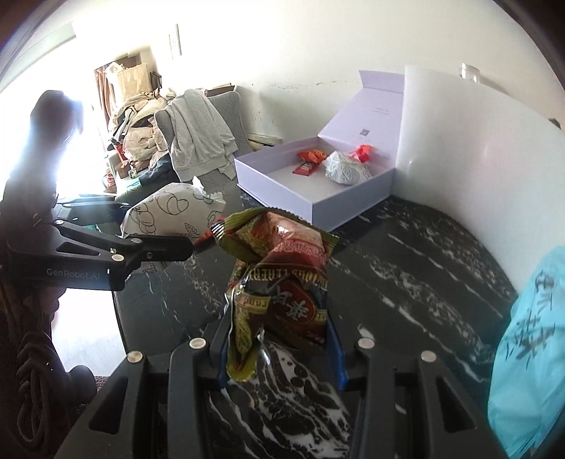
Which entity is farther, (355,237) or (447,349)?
(355,237)

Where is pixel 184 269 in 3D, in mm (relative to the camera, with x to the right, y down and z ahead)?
(-127, 34, 267)

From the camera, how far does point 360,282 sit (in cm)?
23.2

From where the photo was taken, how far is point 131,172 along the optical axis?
5.067ft

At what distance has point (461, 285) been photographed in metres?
0.206

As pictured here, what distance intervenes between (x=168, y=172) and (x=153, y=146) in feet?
3.853

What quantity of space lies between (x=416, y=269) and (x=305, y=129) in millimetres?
791

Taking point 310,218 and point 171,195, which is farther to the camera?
point 310,218

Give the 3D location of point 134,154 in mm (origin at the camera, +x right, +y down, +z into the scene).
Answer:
(-1392, -850, 1593)

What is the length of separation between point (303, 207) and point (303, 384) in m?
0.199

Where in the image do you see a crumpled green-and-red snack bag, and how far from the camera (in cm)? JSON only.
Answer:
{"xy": [283, 282], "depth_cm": 9.2}

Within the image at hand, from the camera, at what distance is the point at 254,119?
3.424 feet

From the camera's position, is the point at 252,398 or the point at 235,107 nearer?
the point at 252,398

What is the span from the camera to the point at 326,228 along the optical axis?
292 mm

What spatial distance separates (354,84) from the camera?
54.9 cm

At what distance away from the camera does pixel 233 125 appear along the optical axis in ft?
3.170

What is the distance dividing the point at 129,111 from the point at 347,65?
224.6 centimetres

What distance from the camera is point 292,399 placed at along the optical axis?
0.148 metres
